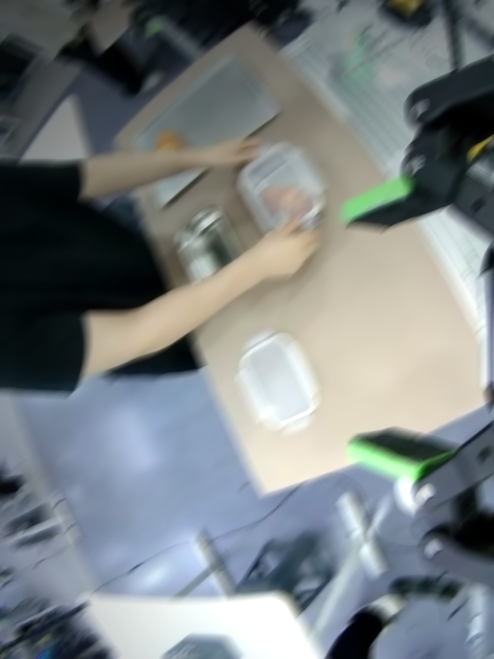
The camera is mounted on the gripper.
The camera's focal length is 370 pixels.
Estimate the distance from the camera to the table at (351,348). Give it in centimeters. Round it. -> Around 75 cm.
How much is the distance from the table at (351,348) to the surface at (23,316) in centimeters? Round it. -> Around 63 cm.
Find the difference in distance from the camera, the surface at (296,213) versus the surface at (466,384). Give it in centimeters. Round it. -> Around 13 cm.
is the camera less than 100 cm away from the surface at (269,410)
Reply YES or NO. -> YES.
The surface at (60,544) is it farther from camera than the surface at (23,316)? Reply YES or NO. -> YES.
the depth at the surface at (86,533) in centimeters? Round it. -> Around 260 cm.
